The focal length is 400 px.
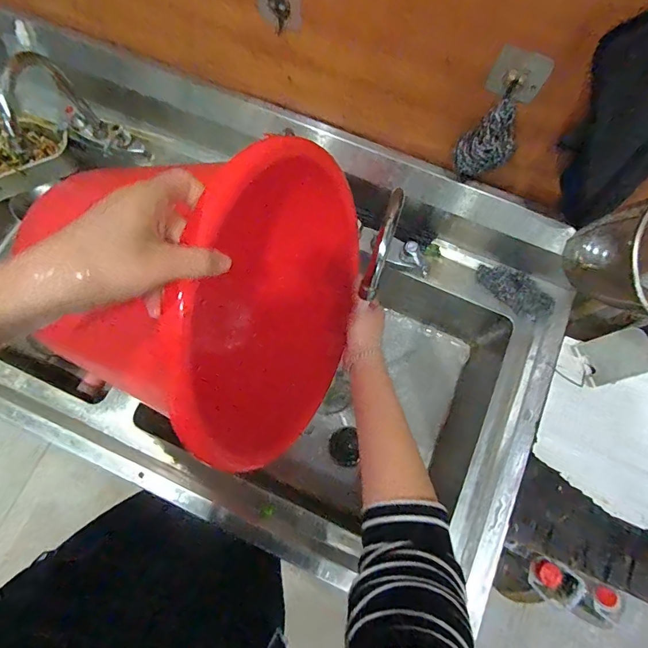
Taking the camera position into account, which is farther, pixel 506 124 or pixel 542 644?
pixel 542 644

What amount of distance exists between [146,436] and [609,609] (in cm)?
113.1

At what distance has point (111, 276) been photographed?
224mm

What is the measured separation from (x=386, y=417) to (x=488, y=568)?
28.8 centimetres

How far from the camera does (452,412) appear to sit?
756 millimetres

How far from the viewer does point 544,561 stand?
0.884 metres

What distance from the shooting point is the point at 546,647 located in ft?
3.849

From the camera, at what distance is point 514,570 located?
933mm

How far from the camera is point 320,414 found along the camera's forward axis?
779mm

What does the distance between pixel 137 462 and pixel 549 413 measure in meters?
0.619

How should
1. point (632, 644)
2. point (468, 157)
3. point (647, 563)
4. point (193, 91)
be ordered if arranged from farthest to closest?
point (632, 644) > point (193, 91) > point (647, 563) > point (468, 157)

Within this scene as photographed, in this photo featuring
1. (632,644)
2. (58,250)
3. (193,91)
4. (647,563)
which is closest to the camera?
(58,250)

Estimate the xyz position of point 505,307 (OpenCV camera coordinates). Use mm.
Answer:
(292, -27, 640)

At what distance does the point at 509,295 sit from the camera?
0.638 m

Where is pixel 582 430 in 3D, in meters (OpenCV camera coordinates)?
(0.386, 0.159, 0.592)

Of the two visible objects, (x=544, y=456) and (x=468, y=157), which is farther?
(x=544, y=456)

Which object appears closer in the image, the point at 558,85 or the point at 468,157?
the point at 558,85

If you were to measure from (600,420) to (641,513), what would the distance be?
0.430 ft

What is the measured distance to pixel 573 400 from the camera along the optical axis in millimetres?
601

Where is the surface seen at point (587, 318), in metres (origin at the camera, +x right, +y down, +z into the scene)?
(0.501, -0.010, 0.754)

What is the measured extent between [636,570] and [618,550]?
32 millimetres

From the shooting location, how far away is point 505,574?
95.2cm

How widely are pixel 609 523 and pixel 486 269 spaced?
40.8 cm
